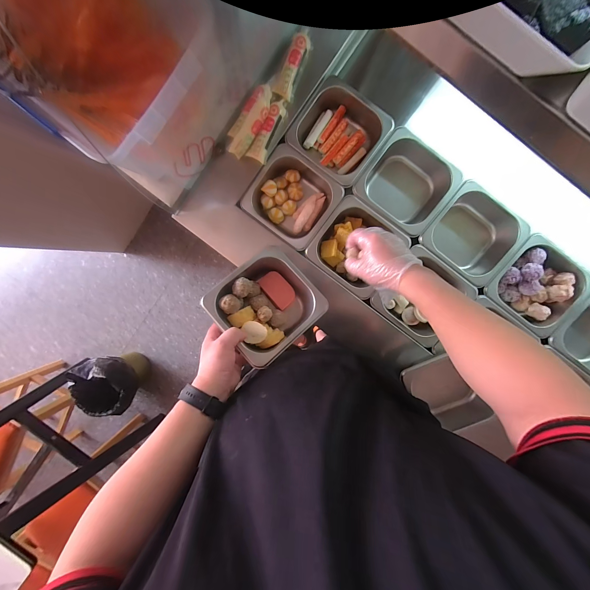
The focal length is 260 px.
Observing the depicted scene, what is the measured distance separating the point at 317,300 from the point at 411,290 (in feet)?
0.522

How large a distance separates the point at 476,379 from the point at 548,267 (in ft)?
1.489

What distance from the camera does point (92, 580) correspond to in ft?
0.768

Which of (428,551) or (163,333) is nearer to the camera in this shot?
(428,551)

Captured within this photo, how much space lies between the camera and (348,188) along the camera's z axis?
556 millimetres

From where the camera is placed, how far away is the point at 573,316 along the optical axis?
562 mm

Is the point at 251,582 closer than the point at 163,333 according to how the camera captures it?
Yes

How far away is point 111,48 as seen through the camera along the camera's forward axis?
520mm

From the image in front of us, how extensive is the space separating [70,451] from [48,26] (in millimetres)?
1369

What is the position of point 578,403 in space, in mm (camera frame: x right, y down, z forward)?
(276, 105, 257)

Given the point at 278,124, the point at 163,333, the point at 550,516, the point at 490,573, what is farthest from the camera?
the point at 163,333

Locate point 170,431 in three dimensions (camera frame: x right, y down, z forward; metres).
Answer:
(-0.166, 0.182, 0.353)

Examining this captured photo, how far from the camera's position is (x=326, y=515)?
18.3cm

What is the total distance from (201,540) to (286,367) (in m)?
0.221

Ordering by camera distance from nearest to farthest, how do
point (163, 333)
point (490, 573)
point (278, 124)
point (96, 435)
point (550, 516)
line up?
point (490, 573) < point (550, 516) < point (278, 124) < point (163, 333) < point (96, 435)

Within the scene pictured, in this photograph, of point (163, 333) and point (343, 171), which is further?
point (163, 333)

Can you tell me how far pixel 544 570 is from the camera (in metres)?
0.142

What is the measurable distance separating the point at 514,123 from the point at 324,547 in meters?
0.842

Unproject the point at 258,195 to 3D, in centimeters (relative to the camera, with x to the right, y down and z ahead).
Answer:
(-8.3, -22.3, 59.5)

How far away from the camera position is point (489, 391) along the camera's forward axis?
12.50 inches

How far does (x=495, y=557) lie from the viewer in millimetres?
150

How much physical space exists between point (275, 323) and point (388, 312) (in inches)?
10.14

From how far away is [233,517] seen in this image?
8.60 inches
